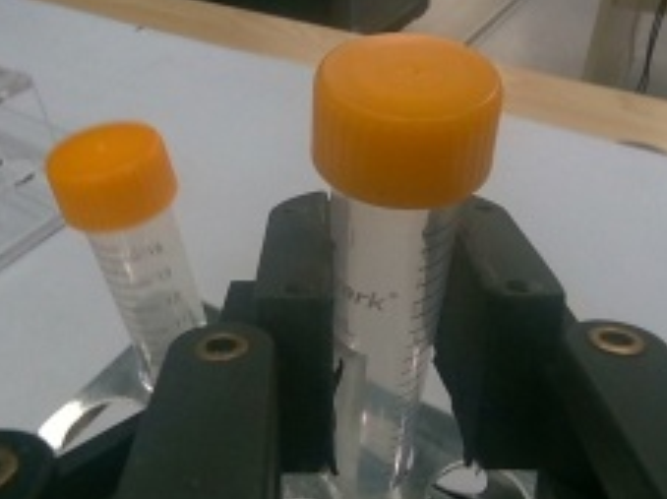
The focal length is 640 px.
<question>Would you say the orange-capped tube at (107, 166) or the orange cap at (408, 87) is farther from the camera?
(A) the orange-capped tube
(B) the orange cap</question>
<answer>A</answer>
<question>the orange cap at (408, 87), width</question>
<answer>1.8 centimetres</answer>
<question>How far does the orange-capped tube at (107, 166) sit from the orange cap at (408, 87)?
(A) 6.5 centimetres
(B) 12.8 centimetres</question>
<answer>A</answer>
